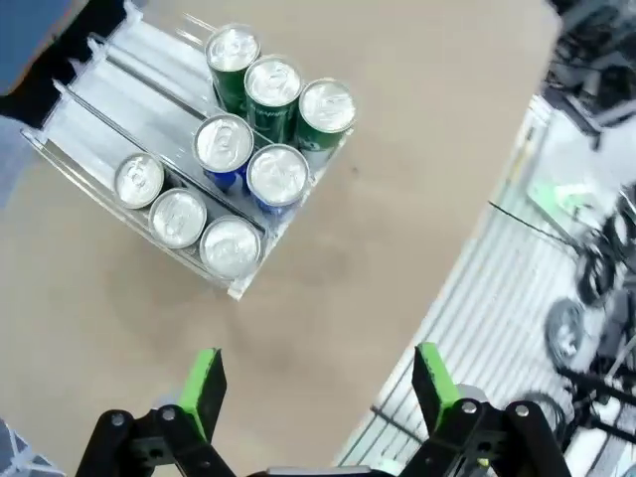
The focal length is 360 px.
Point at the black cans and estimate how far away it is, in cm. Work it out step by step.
Pixel: (179, 214)
Edges: (164, 244), (190, 191)
Apparent span = √((190 − 164)² + (244 − 191)²) = 59 px
Physical span ≈ 5.1 cm
Distance = focal length × physical span / apparent span = 360 × 5.1 / 59 = 31.1 cm
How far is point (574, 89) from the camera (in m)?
1.49
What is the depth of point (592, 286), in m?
0.64
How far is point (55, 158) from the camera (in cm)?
38.8
